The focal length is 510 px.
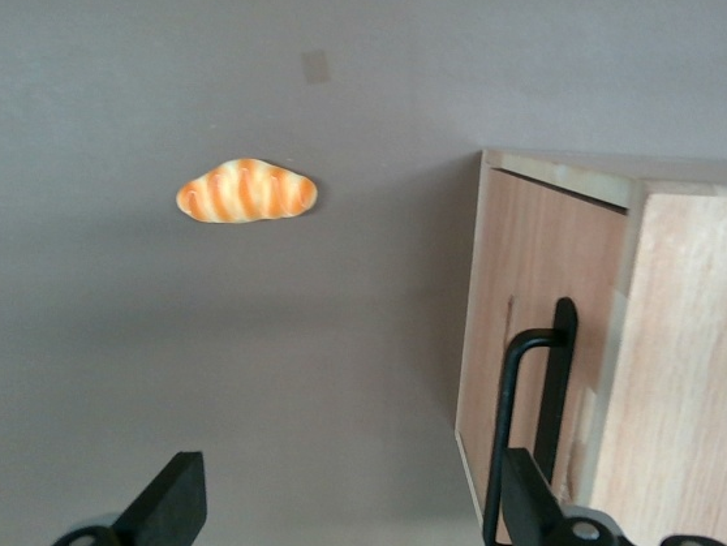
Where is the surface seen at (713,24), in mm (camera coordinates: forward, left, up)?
(483, -348, 248)

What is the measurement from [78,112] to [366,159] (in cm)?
28.9

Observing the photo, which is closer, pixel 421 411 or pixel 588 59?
pixel 588 59

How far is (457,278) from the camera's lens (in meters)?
0.556

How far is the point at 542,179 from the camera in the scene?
33.8cm

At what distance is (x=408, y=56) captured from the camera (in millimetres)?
495

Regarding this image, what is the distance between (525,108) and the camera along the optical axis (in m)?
0.508

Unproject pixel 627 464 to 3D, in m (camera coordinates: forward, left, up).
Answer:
(0.239, -0.129, -0.094)

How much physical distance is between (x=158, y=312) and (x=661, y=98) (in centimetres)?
58.2

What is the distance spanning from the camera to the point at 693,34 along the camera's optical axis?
1.594ft

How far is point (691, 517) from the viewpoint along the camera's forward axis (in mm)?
248

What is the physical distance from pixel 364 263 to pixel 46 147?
1.123 ft

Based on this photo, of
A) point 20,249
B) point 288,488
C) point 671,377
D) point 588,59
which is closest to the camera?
point 671,377

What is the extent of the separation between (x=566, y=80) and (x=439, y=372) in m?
0.343

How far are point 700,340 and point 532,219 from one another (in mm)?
162

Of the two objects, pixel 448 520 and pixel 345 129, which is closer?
pixel 345 129

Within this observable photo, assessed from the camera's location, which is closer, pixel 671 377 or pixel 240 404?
pixel 671 377

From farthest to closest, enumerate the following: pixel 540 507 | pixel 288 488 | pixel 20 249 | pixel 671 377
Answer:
pixel 288 488
pixel 20 249
pixel 671 377
pixel 540 507

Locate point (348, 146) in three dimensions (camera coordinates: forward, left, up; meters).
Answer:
(0.520, 0.015, 0.130)

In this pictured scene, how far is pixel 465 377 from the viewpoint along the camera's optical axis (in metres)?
0.564

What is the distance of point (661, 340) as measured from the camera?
221 millimetres

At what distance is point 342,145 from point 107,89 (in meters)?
0.235

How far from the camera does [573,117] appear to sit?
0.509 m
